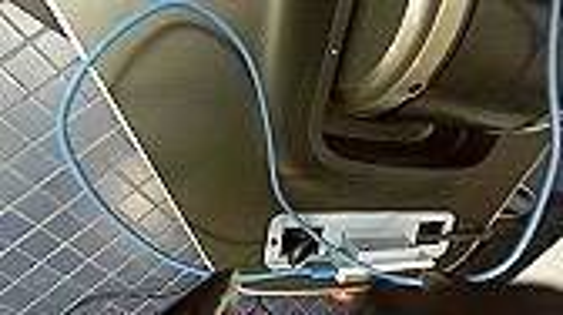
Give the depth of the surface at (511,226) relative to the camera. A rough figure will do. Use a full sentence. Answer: From the look of it, the surface at (511,226) is 76 centimetres from the camera.
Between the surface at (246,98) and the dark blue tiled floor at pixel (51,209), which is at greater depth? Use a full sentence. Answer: From the camera's viewpoint, the farther of the surface at (246,98) and the dark blue tiled floor at pixel (51,209) is the dark blue tiled floor at pixel (51,209).
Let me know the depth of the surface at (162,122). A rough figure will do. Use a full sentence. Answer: The range from the camera to the surface at (162,122) is 20 centimetres.
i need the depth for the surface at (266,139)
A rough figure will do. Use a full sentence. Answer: In camera coordinates, the surface at (266,139) has a depth of 22 centimetres.
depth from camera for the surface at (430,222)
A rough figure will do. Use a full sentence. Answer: From where the picture was taken, the surface at (430,222) is about 32 centimetres away.
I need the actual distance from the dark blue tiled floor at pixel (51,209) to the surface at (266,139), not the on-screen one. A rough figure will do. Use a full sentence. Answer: The distance of the dark blue tiled floor at pixel (51,209) from the surface at (266,139) is about 46 centimetres.
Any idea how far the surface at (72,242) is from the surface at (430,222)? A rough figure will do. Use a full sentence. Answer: The direct distance between the surface at (72,242) and the surface at (430,222) works out to 56 centimetres.
